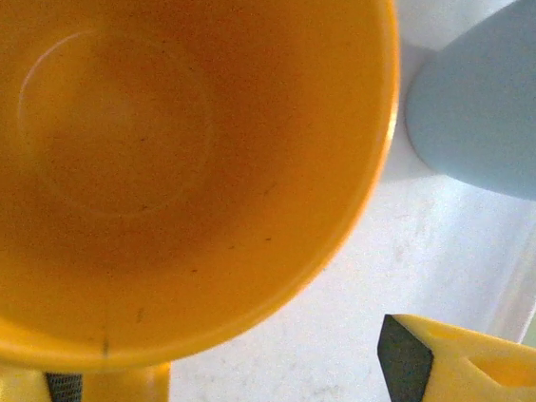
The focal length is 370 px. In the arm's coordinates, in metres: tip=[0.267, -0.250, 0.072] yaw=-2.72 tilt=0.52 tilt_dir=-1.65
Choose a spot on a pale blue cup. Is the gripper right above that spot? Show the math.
Pale blue cup: pixel (471, 97)
Going straight down, the gripper lands at: (201, 260)
Gap right in the picture: about 0.091 m
Gap up in the picture: about 0.062 m
Picture right, in the arm's axes = (cos(yaw), sin(yaw)) = (cos(-2.72), sin(-2.72)) = (-0.912, -0.409)
Picture up, in the arm's axes = (-sin(yaw), cos(yaw)) = (0.409, -0.912)
Move = gap right * picture right + gap up * picture up = 0.091 * (-0.912, -0.409) + 0.062 * (0.409, -0.912) = (-0.058, -0.094) m
Target = tip + move = (0.267, -0.250) + (-0.058, -0.094) = (0.209, -0.344) m
Distance to move = sqrt((-0.058)^2 + (-0.094)^2) = 0.110 m
Lined up (within 0.02 m)? 0.110 >= 0.02, so no
